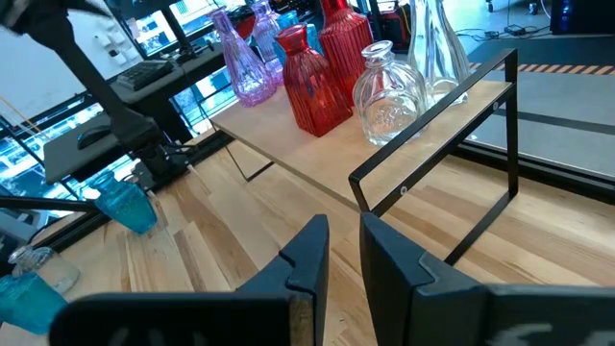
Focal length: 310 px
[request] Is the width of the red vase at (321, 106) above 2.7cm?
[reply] yes
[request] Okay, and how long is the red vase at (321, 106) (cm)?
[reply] 11.4
